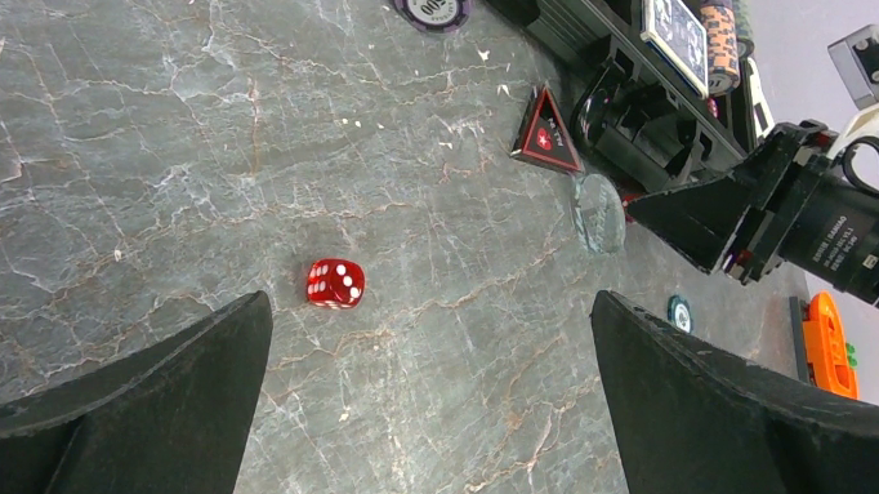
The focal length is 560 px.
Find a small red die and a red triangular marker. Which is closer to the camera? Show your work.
Small red die: at (335, 276), depth ≈ 22.3 cm
Red triangular marker: at (544, 147), depth ≈ 35.7 cm
Comparison: 22.3 < 35.7
Closer to the camera: small red die
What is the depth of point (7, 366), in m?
0.160
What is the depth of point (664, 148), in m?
0.450
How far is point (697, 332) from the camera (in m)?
0.473
